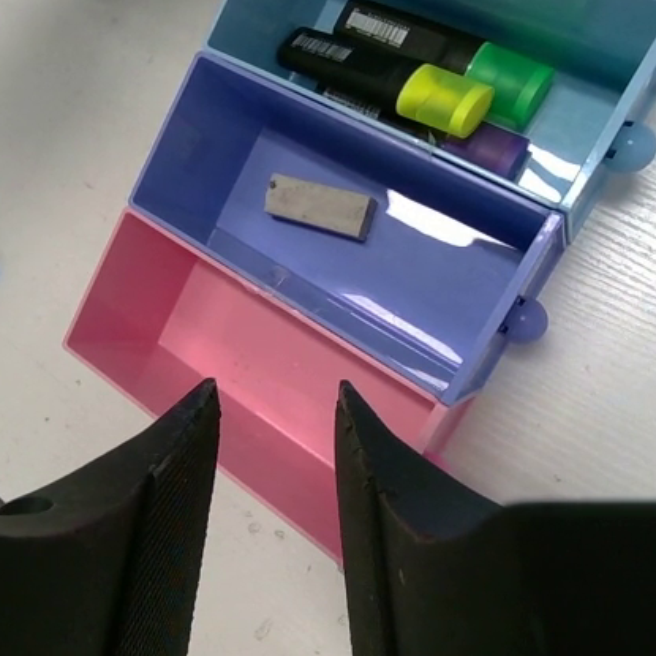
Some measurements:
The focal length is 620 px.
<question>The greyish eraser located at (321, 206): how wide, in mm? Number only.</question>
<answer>20</answer>
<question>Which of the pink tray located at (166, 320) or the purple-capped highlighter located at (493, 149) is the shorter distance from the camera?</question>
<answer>purple-capped highlighter</answer>
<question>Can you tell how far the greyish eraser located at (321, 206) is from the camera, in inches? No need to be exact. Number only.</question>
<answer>12</answer>
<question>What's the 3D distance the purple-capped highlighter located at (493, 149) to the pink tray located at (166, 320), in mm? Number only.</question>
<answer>191</answer>
